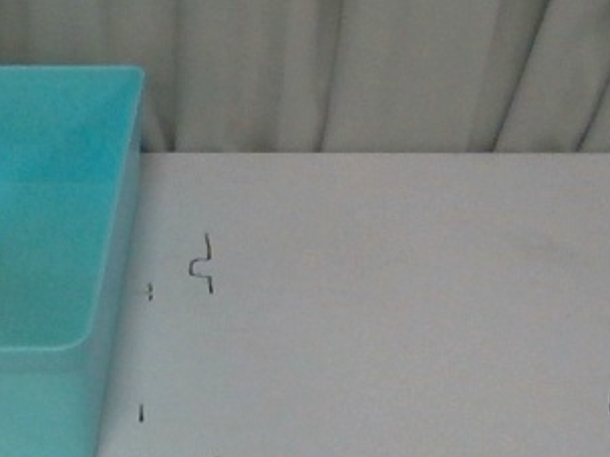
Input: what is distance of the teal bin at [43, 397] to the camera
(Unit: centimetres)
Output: 33.5 cm.
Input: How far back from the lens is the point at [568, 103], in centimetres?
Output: 67.3 cm.
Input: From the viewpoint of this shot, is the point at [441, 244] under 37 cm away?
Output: No.
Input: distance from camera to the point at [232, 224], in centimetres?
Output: 60.2 cm.
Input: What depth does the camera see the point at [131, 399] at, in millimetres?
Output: 440 mm.
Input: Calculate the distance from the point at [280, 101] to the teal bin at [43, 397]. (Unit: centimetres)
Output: 35.5 cm.
